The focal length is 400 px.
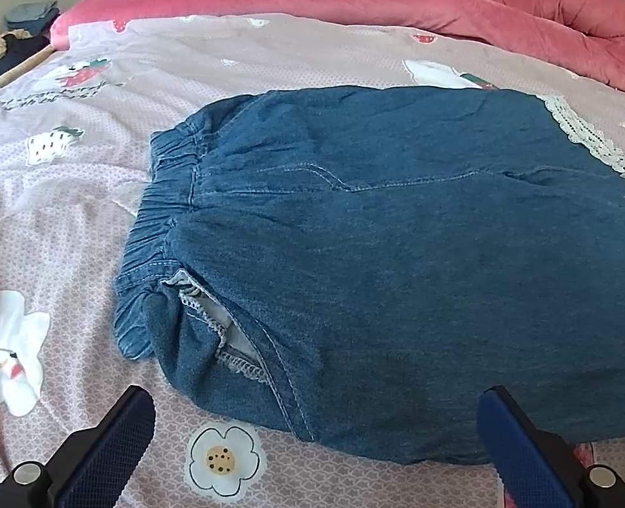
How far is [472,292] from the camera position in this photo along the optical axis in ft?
0.638

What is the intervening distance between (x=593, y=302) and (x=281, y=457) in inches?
7.58

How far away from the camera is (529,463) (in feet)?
0.231

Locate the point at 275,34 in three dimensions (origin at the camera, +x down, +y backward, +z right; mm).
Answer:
(-360, -581, -60)

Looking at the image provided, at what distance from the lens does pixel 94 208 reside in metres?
0.253

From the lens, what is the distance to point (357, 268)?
203mm

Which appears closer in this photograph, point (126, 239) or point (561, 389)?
point (561, 389)

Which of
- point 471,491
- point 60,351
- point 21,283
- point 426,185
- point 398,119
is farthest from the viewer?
point 398,119

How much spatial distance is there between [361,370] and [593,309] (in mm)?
150

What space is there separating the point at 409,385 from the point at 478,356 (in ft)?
0.131

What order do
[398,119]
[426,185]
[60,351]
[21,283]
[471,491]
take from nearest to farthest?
[471,491] → [60,351] → [21,283] → [426,185] → [398,119]

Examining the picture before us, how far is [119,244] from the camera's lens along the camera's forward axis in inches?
8.89

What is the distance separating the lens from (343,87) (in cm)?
38.2

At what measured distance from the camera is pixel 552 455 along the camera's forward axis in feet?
0.218

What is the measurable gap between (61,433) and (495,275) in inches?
9.37

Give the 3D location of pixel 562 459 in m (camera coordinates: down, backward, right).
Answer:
(0.043, -0.064, 0.054)

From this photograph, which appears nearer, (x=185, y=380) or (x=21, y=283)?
(x=185, y=380)

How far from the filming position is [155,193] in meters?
0.234

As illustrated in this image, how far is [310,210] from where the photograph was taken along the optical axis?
240mm

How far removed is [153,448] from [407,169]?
238 mm

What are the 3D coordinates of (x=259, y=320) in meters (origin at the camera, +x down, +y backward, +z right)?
(0.025, -0.152, -0.021)

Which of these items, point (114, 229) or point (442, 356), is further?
point (114, 229)

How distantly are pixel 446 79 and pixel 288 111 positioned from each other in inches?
10.33
